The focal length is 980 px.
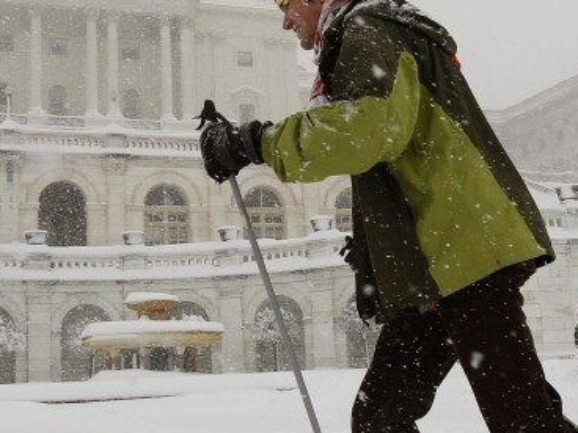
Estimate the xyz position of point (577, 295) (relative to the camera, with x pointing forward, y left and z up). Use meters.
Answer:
(28.36, -8.17, -2.24)

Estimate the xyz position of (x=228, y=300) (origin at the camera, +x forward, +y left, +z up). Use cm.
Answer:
(3065, 188, -260)

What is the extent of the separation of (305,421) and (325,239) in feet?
48.8

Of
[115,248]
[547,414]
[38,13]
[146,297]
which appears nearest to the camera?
[547,414]

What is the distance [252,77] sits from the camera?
6130cm

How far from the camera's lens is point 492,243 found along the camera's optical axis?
278 centimetres

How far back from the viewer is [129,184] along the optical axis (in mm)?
38906

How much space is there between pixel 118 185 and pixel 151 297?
1595 cm

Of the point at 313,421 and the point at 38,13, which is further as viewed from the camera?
the point at 38,13

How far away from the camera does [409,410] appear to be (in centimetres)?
311

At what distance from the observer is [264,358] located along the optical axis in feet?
102

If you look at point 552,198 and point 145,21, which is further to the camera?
point 145,21

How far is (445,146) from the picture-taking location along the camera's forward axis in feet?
9.48

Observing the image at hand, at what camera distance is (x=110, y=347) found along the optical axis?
72.2 ft

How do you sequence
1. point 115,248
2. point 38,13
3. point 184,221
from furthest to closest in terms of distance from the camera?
point 38,13 > point 184,221 > point 115,248

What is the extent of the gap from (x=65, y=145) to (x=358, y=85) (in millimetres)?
36573

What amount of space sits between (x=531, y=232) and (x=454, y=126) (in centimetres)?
38

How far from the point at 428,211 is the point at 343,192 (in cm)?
3964

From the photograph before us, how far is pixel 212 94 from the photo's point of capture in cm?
5976

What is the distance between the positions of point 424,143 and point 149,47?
5838 cm

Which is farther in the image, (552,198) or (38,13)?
(38,13)

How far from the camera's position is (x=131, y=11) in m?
58.1

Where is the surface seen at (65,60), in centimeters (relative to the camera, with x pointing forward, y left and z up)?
(5941, 1370, 955)
